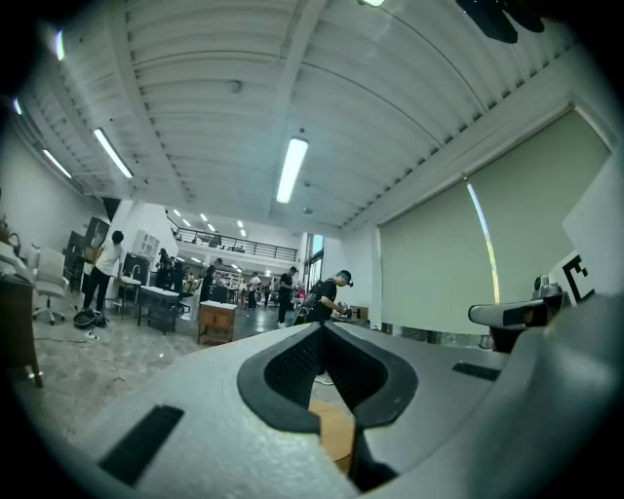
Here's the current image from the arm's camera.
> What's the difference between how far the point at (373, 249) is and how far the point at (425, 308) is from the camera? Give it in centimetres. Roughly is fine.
99 cm
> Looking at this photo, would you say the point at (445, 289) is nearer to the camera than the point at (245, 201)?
yes
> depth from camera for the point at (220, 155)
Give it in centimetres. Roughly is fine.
172 cm
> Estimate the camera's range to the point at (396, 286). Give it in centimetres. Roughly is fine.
221 cm
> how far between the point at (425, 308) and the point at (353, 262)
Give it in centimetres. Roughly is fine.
169 cm
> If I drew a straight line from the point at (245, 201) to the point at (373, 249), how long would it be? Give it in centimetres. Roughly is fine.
278 cm
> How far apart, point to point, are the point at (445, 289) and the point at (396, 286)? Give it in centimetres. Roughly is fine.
81 cm
